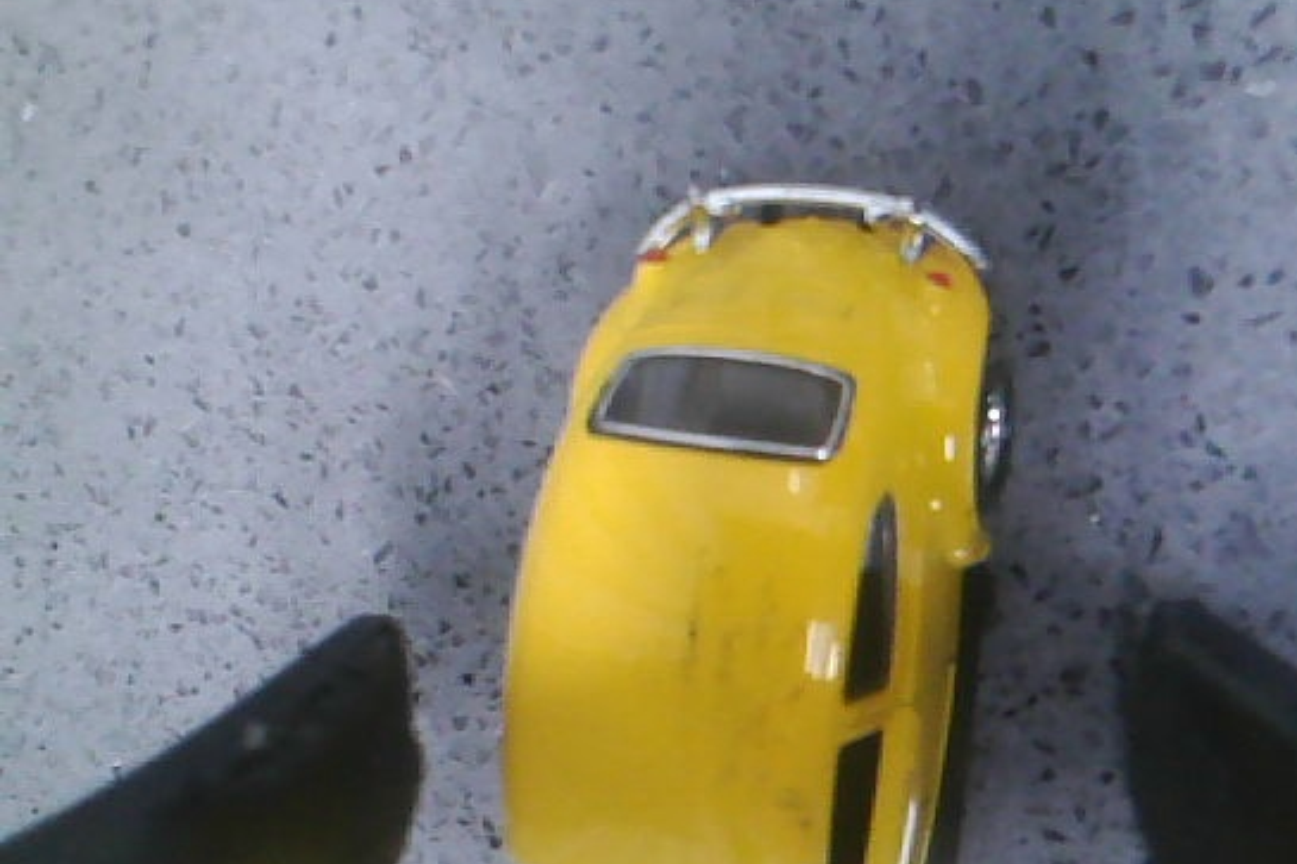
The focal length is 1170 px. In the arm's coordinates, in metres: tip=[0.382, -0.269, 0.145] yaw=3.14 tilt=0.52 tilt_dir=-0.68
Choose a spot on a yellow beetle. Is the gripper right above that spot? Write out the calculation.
Yellow beetle: pixel (753, 541)
Spot straight below the gripper: (759, 750)
Gap right in the image ≈ 0.003 m
Gap up in the image ≈ 0.022 m
Image right, in the arm's axes = (cos(yaw), sin(yaw)) = (cos(3.14), sin(3.14)) = (-1.000, 0.002)
Image up, in the arm's axes = (-sin(yaw), cos(yaw)) = (-0.002, -1.000)
Move = gap right · image right + gap up · image up = 0.003 · (-1.000, 0.002) + 0.022 · (-0.002, -1.000) = (-0.003, -0.022) m
Target = tip + move = (0.382, -0.269) + (-0.003, -0.022) = (0.379, -0.291) m
Length of the move = √((-0.003)² + (-0.022)²) = 0.022 m
Lined up (within 0.02 m)? 0.022 ≥ 0.02, so no
